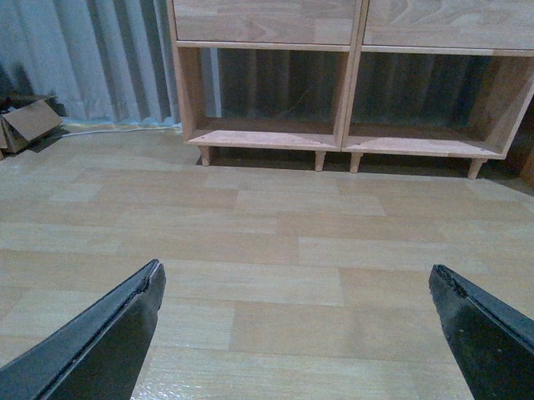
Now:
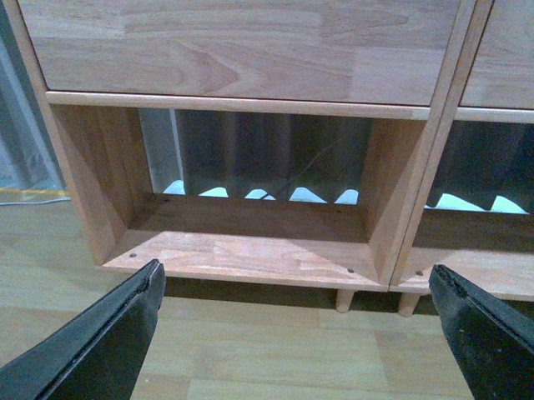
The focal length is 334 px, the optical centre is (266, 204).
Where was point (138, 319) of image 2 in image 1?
on the gripper
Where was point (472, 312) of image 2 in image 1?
on the gripper
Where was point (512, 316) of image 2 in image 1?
on the gripper
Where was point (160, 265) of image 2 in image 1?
on the gripper
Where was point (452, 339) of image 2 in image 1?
on the gripper
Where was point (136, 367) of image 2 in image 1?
on the gripper
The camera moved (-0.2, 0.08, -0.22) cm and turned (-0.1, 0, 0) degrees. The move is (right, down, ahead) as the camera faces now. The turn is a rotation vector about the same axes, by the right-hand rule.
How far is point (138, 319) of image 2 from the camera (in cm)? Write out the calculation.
Match in image 1: it moves with the camera, so can't triangulate
Depth ≈ 8.3 cm
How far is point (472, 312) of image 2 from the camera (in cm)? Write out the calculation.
Match in image 1: it moves with the camera, so can't triangulate
Depth ≈ 8.2 cm
